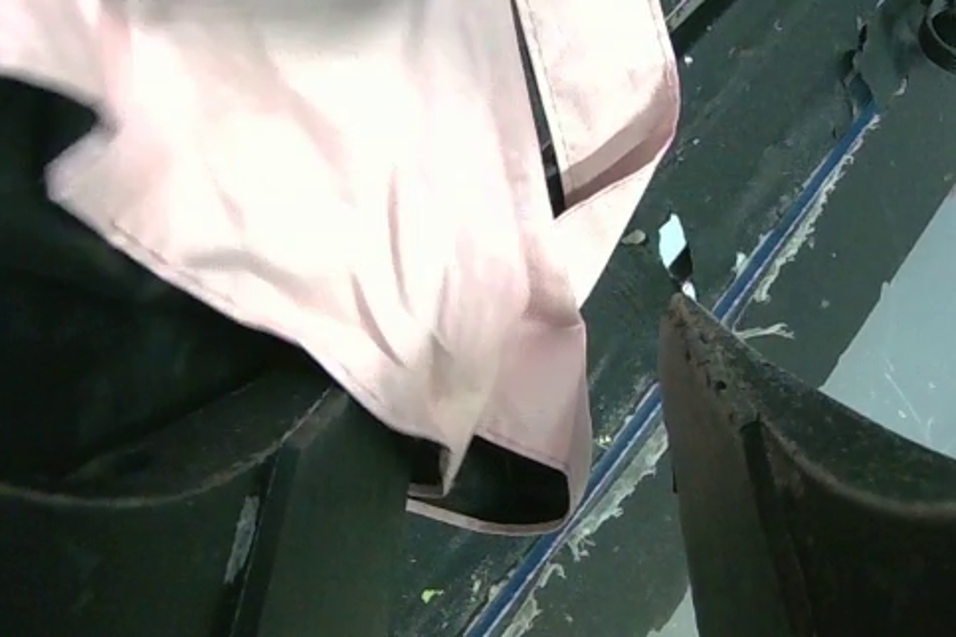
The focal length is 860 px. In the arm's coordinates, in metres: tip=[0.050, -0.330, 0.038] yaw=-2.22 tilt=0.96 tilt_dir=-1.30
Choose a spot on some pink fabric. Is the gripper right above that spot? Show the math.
Pink fabric: pixel (305, 167)
Spot straight below the gripper: (514, 304)
Gap right in the image ≈ -0.040 m
Gap up in the image ≈ 0.028 m
Image right, in the arm's axes = (cos(yaw), sin(yaw)) = (cos(-2.22), sin(-2.22)) = (-0.605, -0.797)
Image up, in the arm's axes = (-sin(yaw), cos(yaw)) = (0.797, -0.605)
Move = gap right × image right + gap up × image up = -0.040 × (-0.605, -0.797) + 0.028 × (0.797, -0.605) = (0.047, 0.015) m
Goal = tip + move = (0.050, -0.330) + (0.047, 0.015) = (0.097, -0.315) m
Distance to move = √(0.047² + 0.015²) = 0.049 m
Lined up (within 0.02 m)? 0.049 ≥ 0.02, so no
